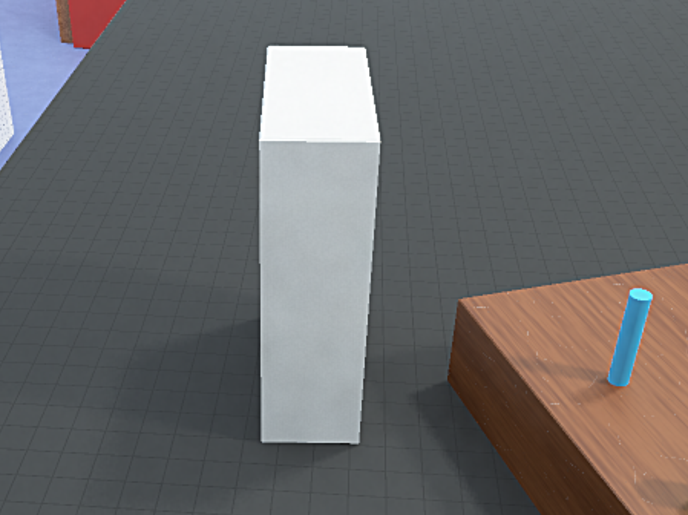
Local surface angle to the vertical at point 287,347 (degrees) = 0
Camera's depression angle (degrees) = 30
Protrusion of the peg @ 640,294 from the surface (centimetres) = 3.5
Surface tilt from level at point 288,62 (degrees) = 0
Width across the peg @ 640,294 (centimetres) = 0.7
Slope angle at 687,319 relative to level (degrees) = 0
